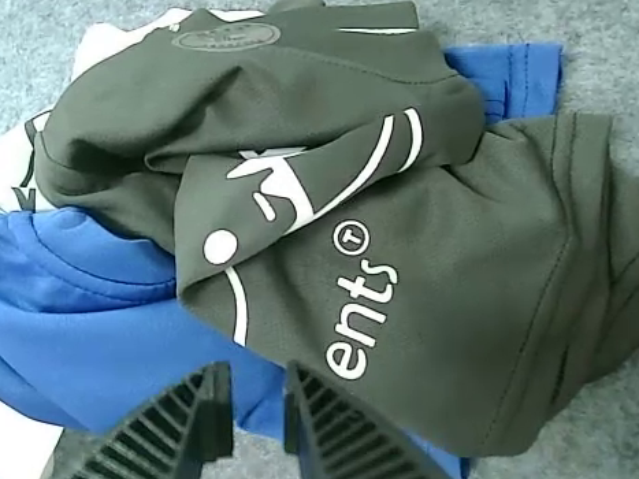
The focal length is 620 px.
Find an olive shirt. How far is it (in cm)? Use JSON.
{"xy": [433, 286], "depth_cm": 20.5}
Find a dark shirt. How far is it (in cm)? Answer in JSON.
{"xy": [404, 245], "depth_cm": 20.9}
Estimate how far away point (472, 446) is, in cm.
20.2
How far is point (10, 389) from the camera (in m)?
0.214
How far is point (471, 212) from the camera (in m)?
0.208
